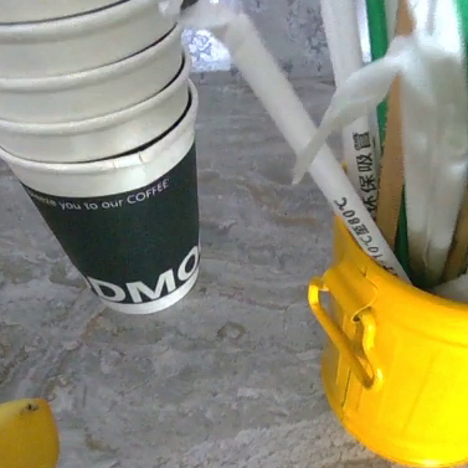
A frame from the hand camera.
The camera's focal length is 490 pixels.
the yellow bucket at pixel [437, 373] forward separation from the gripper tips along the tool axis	0.049 m.
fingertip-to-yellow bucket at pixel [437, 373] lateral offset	0.045 m right.
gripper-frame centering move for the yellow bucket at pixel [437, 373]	0.045 m right and 0.031 m down.
